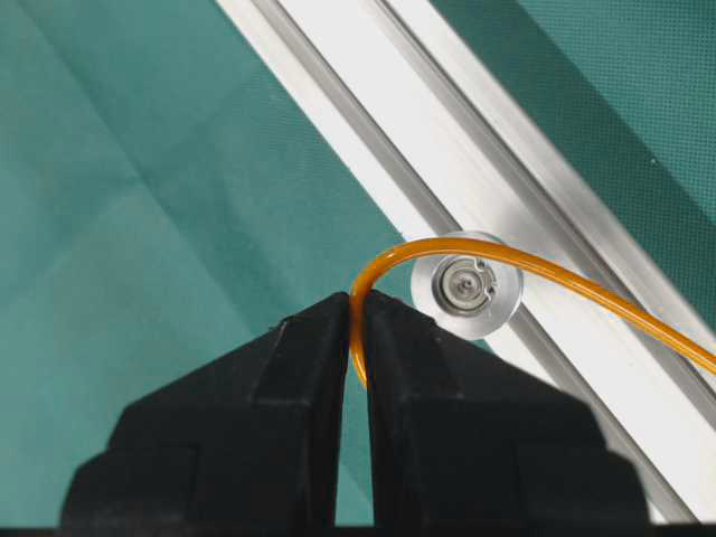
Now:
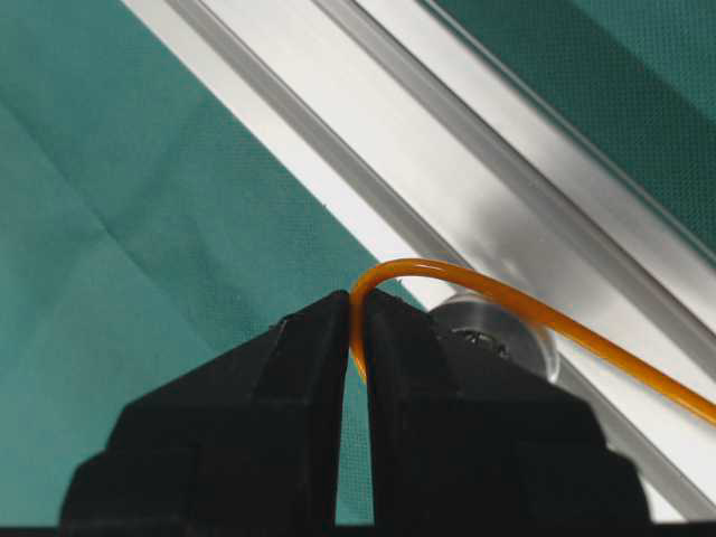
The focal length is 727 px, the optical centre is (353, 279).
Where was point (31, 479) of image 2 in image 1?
[19, 399]
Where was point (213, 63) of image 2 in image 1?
[274, 46]
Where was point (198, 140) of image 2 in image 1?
[240, 111]
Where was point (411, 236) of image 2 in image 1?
[418, 201]
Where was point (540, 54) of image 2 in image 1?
[532, 79]
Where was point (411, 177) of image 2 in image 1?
[425, 155]
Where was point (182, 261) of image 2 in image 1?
[207, 211]
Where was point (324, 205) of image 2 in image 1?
[351, 169]
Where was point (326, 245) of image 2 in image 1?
[337, 209]
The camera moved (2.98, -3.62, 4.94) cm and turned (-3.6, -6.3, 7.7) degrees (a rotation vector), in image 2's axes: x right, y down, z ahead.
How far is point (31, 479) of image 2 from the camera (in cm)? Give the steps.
In image 1: (19, 399)
Lens distortion: small
Without the rotation = (19, 399) rotated by (3.6, 6.3, -7.7) degrees = (129, 385)
Disparity in x = 129 - 31 = 98 px
Pixels from centre = 129 - 353 = -224 px
Depth = (focal length · move right - pixels from centre · move ahead) / disparity = (727 · 2.98 - (-224) · 4.94) / 98 = (2166.46 - (-1106.56)) / 98 = 3273.02 / 98 = 33.4 cm
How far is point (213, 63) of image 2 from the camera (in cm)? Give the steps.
In image 1: (274, 46)
Lens distortion: small
Without the rotation = (274, 46) rotated by (3.6, 6.3, -7.7) degrees = (319, 4)
Disparity in x = 319 - 213 = 106 px
Pixels from centre = 319 - 353 = -34 px
Depth = (focal length · move right - pixels from centre · move ahead) / disparity = (727 · 2.98 - (-34) · 4.94) / 106 = (2166.46 - (-167.96)) / 106 = 2334.42 / 106 = 22.0 cm
